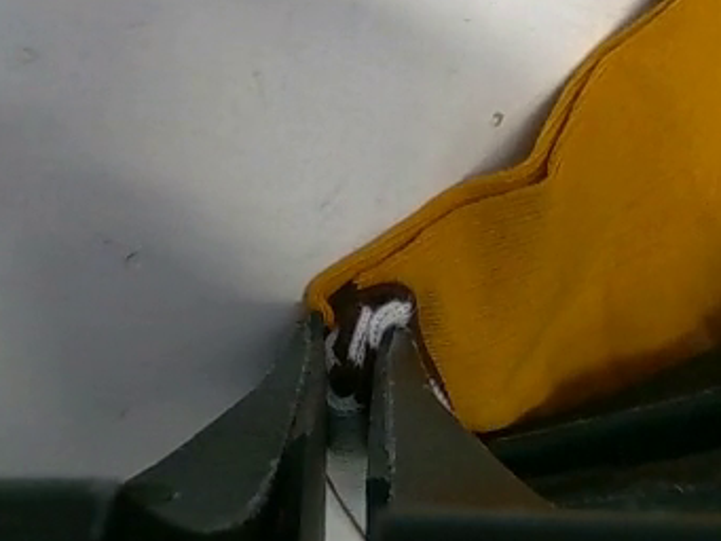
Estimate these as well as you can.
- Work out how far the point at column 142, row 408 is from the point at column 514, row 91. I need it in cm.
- ~9.1cm
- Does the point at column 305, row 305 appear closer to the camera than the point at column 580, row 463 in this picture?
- yes
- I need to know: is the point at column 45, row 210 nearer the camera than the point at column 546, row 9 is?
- yes
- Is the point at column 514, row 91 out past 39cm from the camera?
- no
